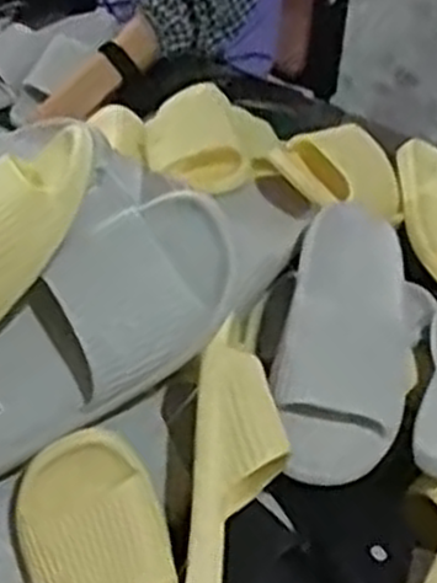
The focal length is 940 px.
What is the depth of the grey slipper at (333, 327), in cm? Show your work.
Opposite edges: (378, 217), (309, 486)
Real size across the line of sight ~ 22.7 cm
Apparent size = sqrt((378 - 309)**2 + (486 - 217)**2) = 278 px
Depth = focal length * real size / apparent size = 940 * 22.7 / 278 = 76.8 cm
